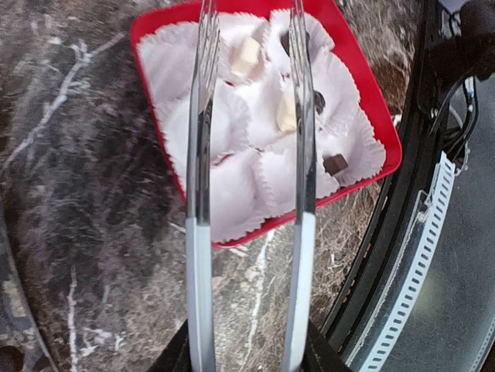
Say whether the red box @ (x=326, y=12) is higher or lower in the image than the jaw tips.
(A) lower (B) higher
(B) higher
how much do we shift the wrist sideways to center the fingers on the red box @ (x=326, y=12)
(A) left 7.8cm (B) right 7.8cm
(B) right 7.8cm
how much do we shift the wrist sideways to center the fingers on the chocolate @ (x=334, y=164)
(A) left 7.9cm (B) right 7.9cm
(B) right 7.9cm
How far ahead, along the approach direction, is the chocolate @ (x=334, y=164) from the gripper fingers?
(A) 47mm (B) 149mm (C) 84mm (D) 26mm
(B) 149mm
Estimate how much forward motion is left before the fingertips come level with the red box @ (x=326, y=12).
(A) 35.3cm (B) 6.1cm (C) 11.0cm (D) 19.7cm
(D) 19.7cm
